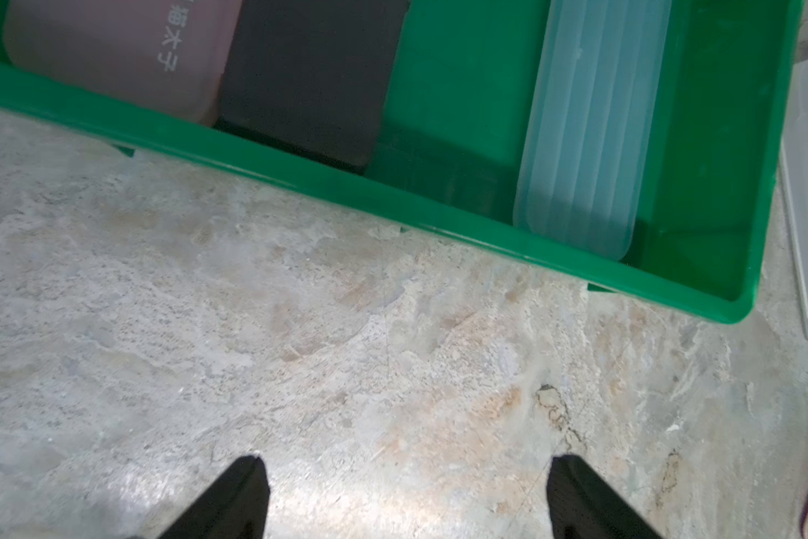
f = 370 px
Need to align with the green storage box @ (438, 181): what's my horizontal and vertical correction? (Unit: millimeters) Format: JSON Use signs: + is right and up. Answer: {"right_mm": 16, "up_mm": 33}
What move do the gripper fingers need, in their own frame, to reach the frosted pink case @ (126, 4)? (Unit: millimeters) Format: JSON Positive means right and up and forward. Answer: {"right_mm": -112, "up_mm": 108, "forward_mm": 110}
